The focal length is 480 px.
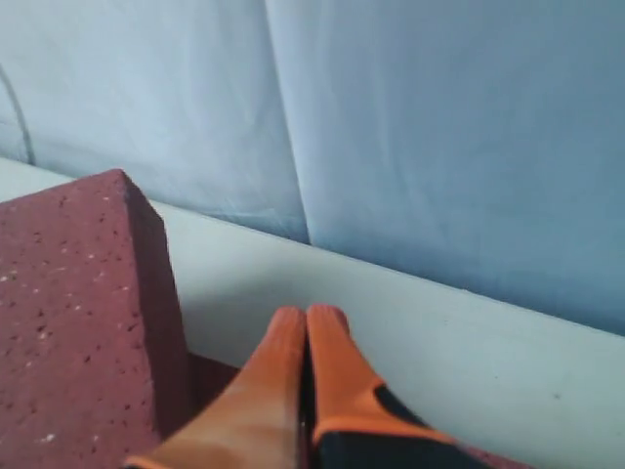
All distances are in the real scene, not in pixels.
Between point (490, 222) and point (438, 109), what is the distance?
7.7 cm

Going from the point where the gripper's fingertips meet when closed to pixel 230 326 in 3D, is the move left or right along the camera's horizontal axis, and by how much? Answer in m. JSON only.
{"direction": "left", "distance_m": 0.043}

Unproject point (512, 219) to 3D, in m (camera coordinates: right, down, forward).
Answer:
(0.096, 0.003, 0.230)

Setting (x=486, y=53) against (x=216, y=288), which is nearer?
(x=486, y=53)

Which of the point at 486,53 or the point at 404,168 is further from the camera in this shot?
the point at 404,168

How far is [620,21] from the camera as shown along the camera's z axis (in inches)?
5.37

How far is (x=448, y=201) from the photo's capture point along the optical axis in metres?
0.235

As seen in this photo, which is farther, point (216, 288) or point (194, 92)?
point (216, 288)

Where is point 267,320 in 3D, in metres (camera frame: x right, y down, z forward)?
(-0.024, 0.058, 0.261)

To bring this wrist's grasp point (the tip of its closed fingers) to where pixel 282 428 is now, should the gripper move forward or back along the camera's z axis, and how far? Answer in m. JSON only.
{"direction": "back", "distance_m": 0.053}

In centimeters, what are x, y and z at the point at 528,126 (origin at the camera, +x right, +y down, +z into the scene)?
(8.1, -3.2, 18.0)

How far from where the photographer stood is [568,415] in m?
0.227

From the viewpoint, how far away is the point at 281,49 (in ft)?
0.624

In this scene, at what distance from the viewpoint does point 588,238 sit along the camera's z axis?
22.5 centimetres

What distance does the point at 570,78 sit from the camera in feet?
0.516

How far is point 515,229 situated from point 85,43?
227mm

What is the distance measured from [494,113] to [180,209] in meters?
0.204

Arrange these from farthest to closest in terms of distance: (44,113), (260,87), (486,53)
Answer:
1. (44,113)
2. (260,87)
3. (486,53)

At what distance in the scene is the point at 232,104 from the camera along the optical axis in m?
0.231

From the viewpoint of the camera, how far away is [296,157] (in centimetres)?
24.8

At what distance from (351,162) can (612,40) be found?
119mm

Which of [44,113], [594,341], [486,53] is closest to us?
[486,53]

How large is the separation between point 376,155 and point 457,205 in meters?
0.048

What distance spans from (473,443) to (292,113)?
0.564ft

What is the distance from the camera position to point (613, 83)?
0.503 ft

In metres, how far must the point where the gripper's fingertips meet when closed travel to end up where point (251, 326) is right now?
0.146

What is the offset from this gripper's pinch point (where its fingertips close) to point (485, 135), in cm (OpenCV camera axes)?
(7.0, -6.3, 7.1)
